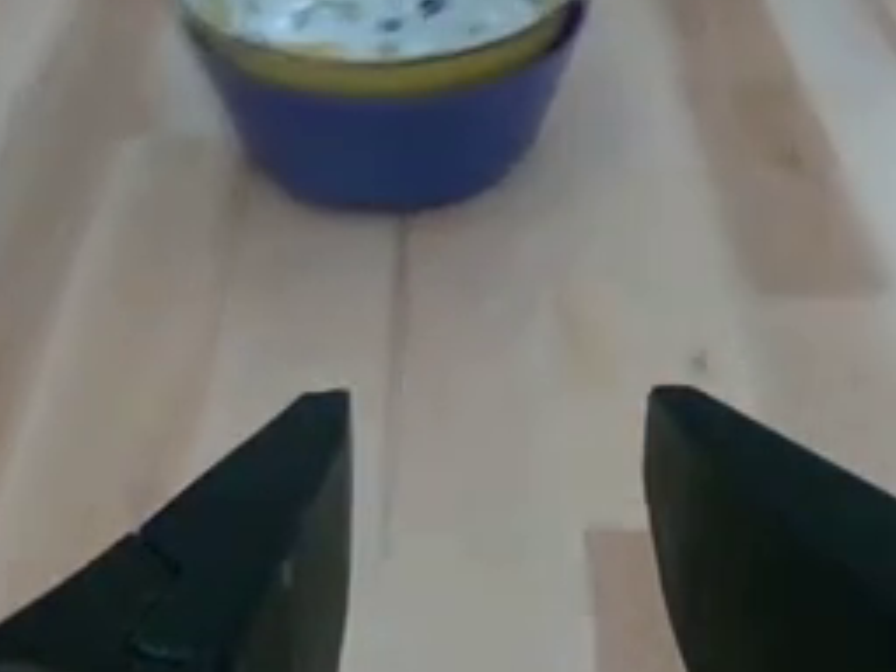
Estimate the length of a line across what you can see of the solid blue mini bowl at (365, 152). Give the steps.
Real span ≈ 9.0 cm
Edge pixels: (238, 132), (551, 100)
Span in pixels = √((551 - 238)² + (132 - 100)²) = 315 px
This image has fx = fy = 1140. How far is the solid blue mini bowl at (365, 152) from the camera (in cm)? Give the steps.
Depth = focal length × real span / span in pixels = 1140 × 9.0 / 315 = 32.6 cm
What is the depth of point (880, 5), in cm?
41.7
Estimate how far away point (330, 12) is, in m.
0.376
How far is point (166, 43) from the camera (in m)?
0.406
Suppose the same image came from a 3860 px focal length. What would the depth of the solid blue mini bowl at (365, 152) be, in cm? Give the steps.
Depth = focal length × real span / span in pixels = 3860 × 9.0 / 315 = 110.3 cm
